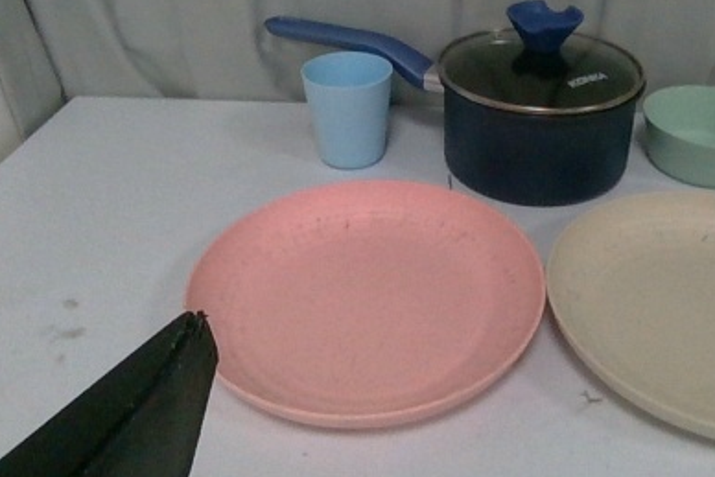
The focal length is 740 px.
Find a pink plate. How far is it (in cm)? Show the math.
Position in the image: (365, 302)
Edge pixels: (187, 304), (544, 304)
Size in pixels = 544 - 187 = 357 px
Physical size ≈ 21.8 cm
Depth = focal length * physical size / size in pixels = 740 * 21.8 / 357 = 45.2 cm
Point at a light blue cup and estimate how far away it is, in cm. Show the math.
Position in the image: (345, 81)
Edge pixels: (347, 52), (347, 168)
Size in pixels = 168 - 52 = 116 px
Physical size ≈ 10.3 cm
Depth = focal length * physical size / size in pixels = 740 * 10.3 / 116 = 65.7 cm
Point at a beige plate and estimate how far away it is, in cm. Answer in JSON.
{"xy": [690, 297], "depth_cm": 48.6}
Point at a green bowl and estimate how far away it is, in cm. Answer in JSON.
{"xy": [710, 155], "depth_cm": 59.2}
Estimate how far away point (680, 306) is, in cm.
47.9
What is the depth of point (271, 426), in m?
0.403
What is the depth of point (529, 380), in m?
0.431
